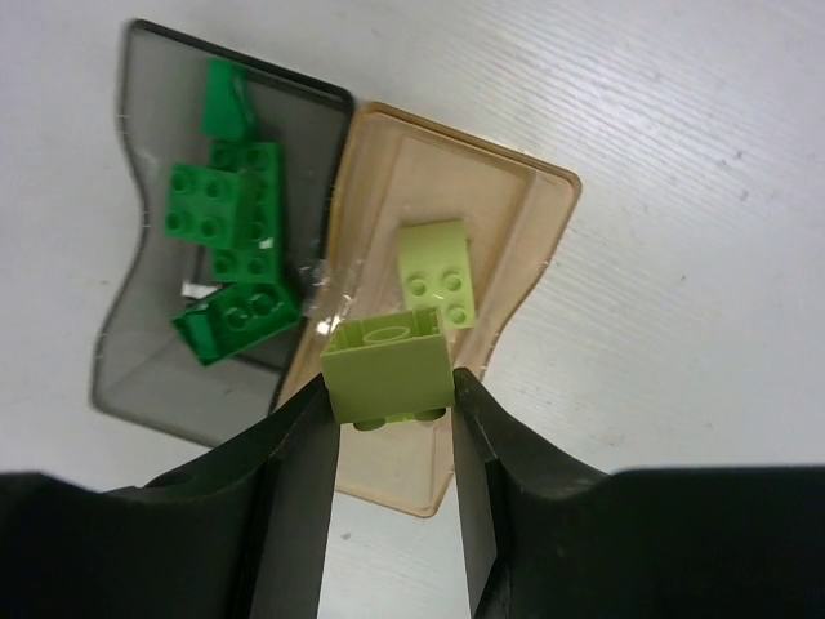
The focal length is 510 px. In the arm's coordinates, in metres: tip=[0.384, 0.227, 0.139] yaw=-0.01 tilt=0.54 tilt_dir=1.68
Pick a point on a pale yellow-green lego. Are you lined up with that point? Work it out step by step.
Pale yellow-green lego: at (387, 364)
Going straight down, the gripper lands at: (397, 379)
Error right in the picture ≈ -0.001 m
Error up in the picture ≈ 0.012 m
Picture right, in the arm's axes = (cos(yaw), sin(yaw)) = (cos(-0.01), sin(-0.01)) = (1.000, -0.010)
Picture up, in the arm's axes = (-sin(yaw), cos(yaw)) = (0.010, 1.000)
Move = error right * picture right + error up * picture up = -0.001 * (1.000, -0.010) + 0.012 * (0.010, 1.000) = (-0.001, 0.012) m
New position = tip + move = (0.384, 0.227) + (-0.001, 0.012) = (0.383, 0.239) m
Distance to move = sqrt((-0.001)^2 + 0.012^2) = 0.012 m
Lined up (within 0.02 m)? 0.012 < 0.02, so yes
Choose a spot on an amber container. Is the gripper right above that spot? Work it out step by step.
Amber container: at (522, 219)
Going straight down, the gripper lands at: (397, 379)
Error right in the picture ≈ 0.048 m
Error up in the picture ≈ 0.029 m
Picture right, in the arm's axes = (cos(yaw), sin(yaw)) = (cos(-0.01), sin(-0.01)) = (1.000, -0.010)
Picture up, in the arm's axes = (-sin(yaw), cos(yaw)) = (0.010, 1.000)
Move = error right * picture right + error up * picture up = 0.048 * (1.000, -0.010) + 0.029 * (0.010, 1.000) = (0.048, 0.029) m
New position = tip + move = (0.384, 0.227) + (0.048, 0.029) = (0.432, 0.256) m
Distance to move = sqrt(0.048^2 + 0.029^2) = 0.056 m
Lined up (within 0.02 m)? 0.056 >= 0.02, so no
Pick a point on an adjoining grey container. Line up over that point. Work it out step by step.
Adjoining grey container: at (142, 368)
Going straight down, the gripper lands at: (397, 379)
Error right in the picture ≈ -0.160 m
Error up in the picture ≈ -0.056 m (as if seen from straight overhead; perspective puts the point's pixel above the landing spot)
Picture right, in the arm's axes = (cos(yaw), sin(yaw)) = (cos(-0.01), sin(-0.01)) = (1.000, -0.010)
Picture up, in the arm's axes = (-sin(yaw), cos(yaw)) = (0.010, 1.000)
Move = error right * picture right + error up * picture up = -0.160 * (1.000, -0.010) + (-0.056) * (0.010, 1.000) = (-0.161, -0.054) m
New position = tip + move = (0.384, 0.227) + (-0.161, -0.054) = (0.223, 0.173) m
Distance to move = sqrt((-0.161)^2 + (-0.054)^2) = 0.170 m
Lined up to begin with (within 0.02 m)? 0.170 >= 0.02, so no
